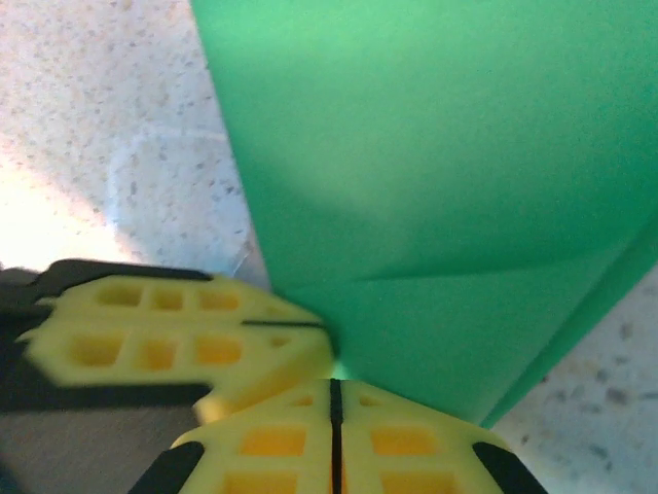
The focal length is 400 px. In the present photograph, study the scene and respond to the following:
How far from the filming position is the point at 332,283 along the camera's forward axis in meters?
0.10

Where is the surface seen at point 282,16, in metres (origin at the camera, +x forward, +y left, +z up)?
(0.100, 0.012, 0.059)

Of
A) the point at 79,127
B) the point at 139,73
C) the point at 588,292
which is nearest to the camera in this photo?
the point at 588,292

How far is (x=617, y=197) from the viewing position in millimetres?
63

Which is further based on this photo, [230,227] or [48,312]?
[230,227]

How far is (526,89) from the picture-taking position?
6.9cm

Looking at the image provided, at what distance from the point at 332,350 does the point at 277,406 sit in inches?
1.23

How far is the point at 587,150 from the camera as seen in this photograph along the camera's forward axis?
65mm

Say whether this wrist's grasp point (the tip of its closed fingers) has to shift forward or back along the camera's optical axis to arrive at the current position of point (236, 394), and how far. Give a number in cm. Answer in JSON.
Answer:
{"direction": "back", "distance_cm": 1.7}

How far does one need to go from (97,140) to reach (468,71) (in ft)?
0.55

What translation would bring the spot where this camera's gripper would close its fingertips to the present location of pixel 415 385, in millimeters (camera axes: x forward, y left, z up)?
(-6, -17, 6)

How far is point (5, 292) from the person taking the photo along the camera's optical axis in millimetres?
88

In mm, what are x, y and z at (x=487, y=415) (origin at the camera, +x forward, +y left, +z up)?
(82, -32, -34)

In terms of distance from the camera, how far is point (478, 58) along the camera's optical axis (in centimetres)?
7.3

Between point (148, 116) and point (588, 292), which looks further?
point (148, 116)

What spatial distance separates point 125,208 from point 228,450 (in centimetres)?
14.0

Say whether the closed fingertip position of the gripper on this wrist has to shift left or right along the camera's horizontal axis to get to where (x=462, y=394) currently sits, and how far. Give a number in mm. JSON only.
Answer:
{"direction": "right", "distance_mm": 25}

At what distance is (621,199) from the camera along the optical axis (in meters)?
0.06

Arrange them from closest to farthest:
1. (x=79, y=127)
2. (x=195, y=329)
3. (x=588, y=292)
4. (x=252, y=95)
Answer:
(x=588, y=292)
(x=195, y=329)
(x=252, y=95)
(x=79, y=127)

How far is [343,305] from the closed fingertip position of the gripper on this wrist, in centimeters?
2.3

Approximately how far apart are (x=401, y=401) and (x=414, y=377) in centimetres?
1.2

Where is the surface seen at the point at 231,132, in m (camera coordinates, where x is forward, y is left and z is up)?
(0.121, 0.030, 0.036)

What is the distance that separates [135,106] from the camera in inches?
6.05

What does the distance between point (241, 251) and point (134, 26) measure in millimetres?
95

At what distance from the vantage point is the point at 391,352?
0.301 ft

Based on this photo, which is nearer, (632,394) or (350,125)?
(632,394)
